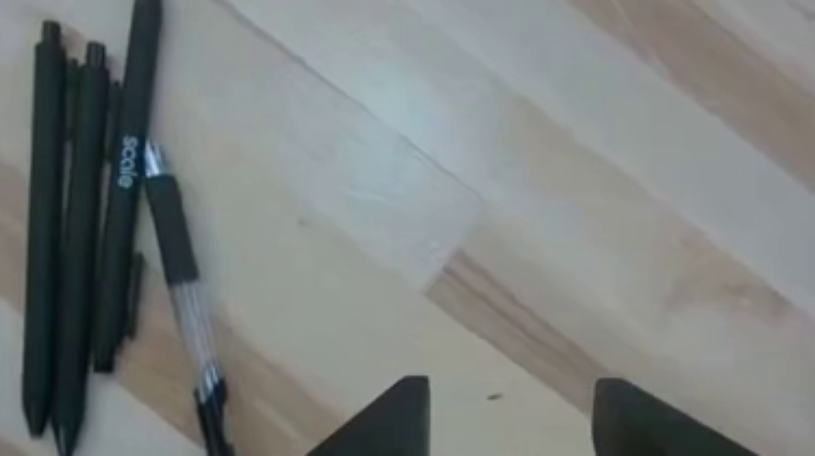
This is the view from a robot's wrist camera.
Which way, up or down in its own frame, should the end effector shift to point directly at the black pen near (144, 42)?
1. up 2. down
1
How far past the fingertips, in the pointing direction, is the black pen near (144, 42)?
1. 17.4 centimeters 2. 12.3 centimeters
1
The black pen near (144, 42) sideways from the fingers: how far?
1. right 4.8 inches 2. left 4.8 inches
2
